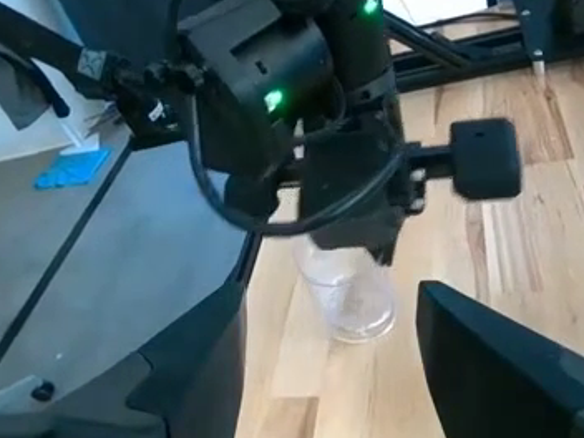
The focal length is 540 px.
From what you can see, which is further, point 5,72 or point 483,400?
point 5,72

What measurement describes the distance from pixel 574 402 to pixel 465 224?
1.531 ft

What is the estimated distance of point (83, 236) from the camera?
2456mm

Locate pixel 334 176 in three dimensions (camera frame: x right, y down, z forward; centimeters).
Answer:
(2.1, -2.1, 27.2)

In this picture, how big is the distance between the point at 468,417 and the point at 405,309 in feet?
1.278

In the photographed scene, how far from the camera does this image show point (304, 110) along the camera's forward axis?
25.6 centimetres

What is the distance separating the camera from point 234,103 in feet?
0.773

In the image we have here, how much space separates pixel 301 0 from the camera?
0.237 metres

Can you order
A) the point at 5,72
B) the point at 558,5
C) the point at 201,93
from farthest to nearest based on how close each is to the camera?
the point at 5,72 → the point at 558,5 → the point at 201,93

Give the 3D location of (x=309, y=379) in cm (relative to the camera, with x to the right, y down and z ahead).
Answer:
(1.4, 13.2, 44.7)

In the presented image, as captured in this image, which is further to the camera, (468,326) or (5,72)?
(5,72)

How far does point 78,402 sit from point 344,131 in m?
0.231

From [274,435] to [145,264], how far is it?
5.937 feet

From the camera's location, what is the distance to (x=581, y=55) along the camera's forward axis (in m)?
0.627

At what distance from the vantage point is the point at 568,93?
59.7cm

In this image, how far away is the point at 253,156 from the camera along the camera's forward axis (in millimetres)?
252

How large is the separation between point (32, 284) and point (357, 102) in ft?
7.788

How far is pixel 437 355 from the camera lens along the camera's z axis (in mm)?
95

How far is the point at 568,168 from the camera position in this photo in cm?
51.7

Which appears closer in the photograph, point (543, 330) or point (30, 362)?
point (543, 330)

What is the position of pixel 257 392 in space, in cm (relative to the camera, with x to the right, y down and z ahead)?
(-2.9, 14.5, 45.3)

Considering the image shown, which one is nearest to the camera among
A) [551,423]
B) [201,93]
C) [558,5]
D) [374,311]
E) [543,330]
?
[551,423]

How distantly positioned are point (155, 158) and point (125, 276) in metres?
0.852
